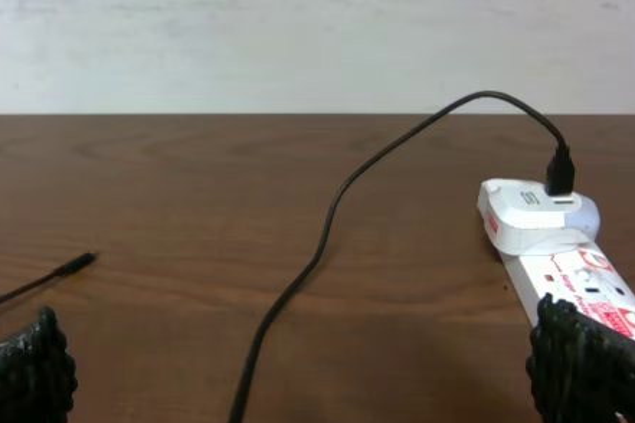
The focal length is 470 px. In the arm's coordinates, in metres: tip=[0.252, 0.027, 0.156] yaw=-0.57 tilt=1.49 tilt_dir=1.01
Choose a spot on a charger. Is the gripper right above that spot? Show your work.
Charger: pixel (310, 262)
Going straight down, the gripper lands: below the picture
Error right in the picture ≈ 0.004 m
Error up in the picture ≈ 0.225 m
Picture right, in the arm's axes = (cos(yaw), sin(yaw)) = (cos(-0.57), sin(-0.57)) = (0.842, -0.540)
Picture up, in the arm's axes = (-sin(yaw), cos(yaw)) = (0.540, 0.842)
Move = error right · picture right + error up · picture up = 0.004 · (0.842, -0.540) + 0.225 · (0.540, 0.842) = (0.125, 0.187) m
Target = tip + move = (0.252, 0.027) + (0.125, 0.187) = (0.377, 0.214) m
Length of the move = √(0.125² + 0.187²) = 0.225 m
Lined up (within 0.02 m)? 0.225 ≥ 0.02, so no
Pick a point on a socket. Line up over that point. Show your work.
Socket: pixel (591, 284)
Going straight down, the gripper lands: below the picture
Error right in the picture ≈ 0.184 m
Error up in the picture ≈ 0.164 m
Picture right, in the arm's axes = (cos(yaw), sin(yaw)) = (cos(-0.57), sin(-0.57)) = (0.842, -0.540)
Picture up, in the arm's axes = (-sin(yaw), cos(yaw)) = (0.540, 0.842)
Move = error right · picture right + error up · picture up = 0.184 · (0.842, -0.540) + 0.164 · (0.540, 0.842) = (0.243, 0.039) m
Target = tip + move = (0.252, 0.027) + (0.243, 0.039) = (0.495, 0.066) m
Length of the move = √(0.243² + 0.039²) = 0.246 m
Lined up before moving (within 0.02 m)? 0.246 ≥ 0.02, so no
